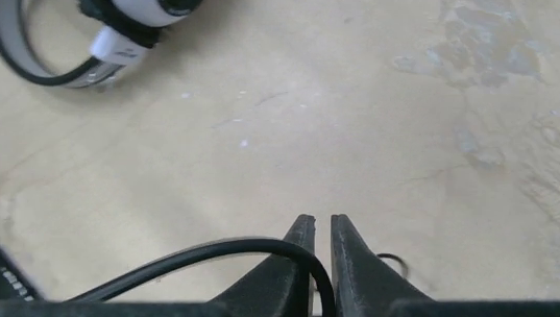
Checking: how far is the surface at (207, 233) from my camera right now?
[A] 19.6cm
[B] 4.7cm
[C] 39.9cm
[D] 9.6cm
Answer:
[C] 39.9cm
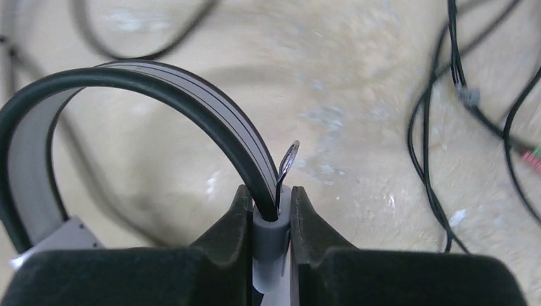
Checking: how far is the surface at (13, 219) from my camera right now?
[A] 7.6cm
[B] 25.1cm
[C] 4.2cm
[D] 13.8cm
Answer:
[D] 13.8cm
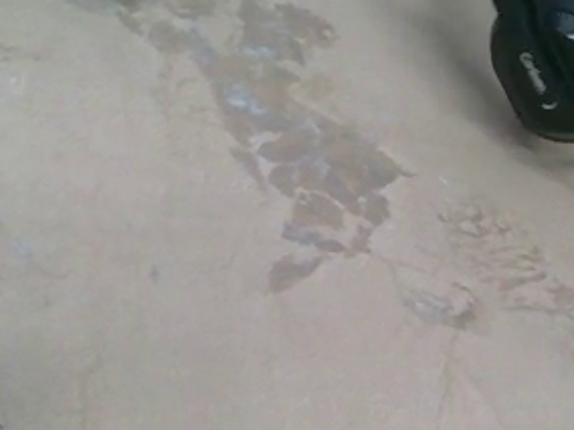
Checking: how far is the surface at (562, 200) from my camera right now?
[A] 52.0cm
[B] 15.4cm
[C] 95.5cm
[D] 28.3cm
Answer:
[A] 52.0cm
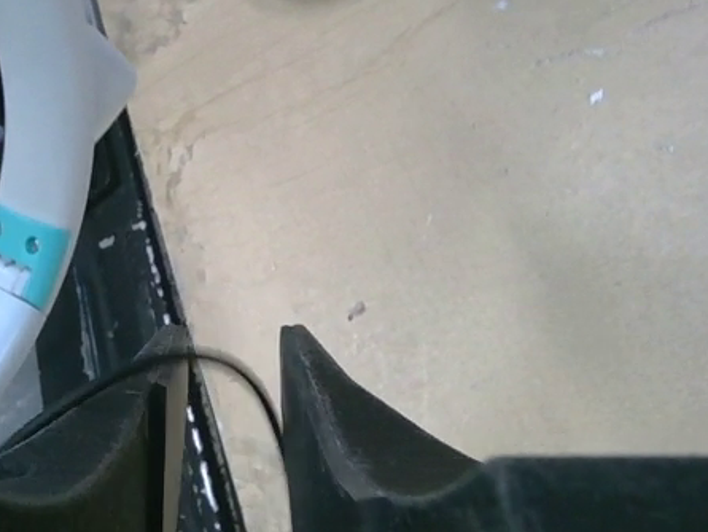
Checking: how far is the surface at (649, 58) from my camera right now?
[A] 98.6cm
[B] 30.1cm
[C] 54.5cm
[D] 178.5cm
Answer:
[B] 30.1cm
